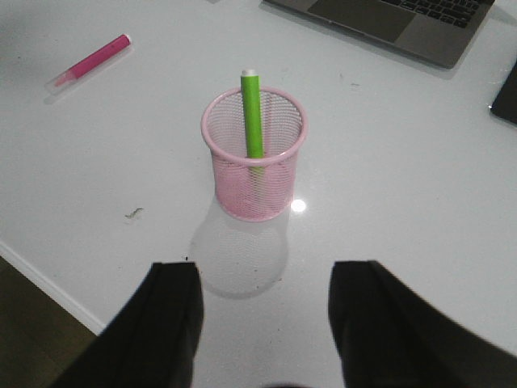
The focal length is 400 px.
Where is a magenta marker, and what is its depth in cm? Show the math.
Pixel: (67, 78)
Opposite edges: (48, 90), (128, 37)
Apparent size = sqrt((128 - 48)^2 + (90 - 37)^2) = 96 px
Actual size: about 12.7 cm
Distance from the camera = focal length * actual size / apparent size = 400 * 12.7 / 96 = 52.9 cm
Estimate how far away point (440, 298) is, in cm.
34.8
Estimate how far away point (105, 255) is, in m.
0.37
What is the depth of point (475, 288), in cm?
35.3
